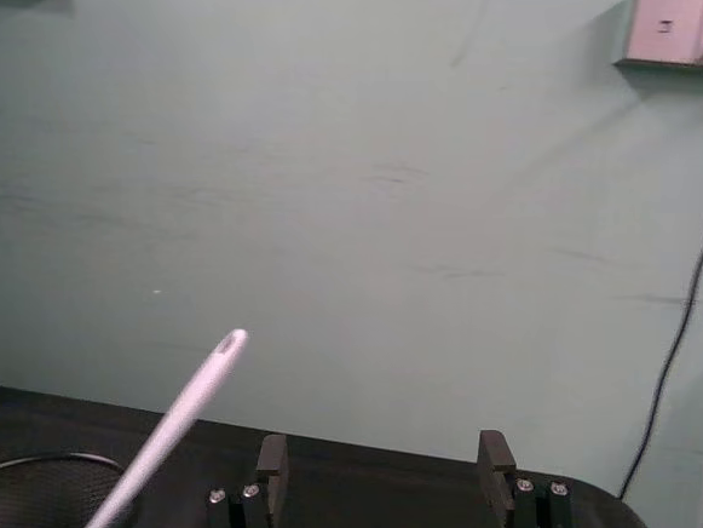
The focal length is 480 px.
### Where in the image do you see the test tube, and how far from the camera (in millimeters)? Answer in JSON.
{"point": null, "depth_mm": null}

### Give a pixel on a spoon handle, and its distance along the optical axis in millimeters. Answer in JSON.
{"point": [179, 420], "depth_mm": 236}

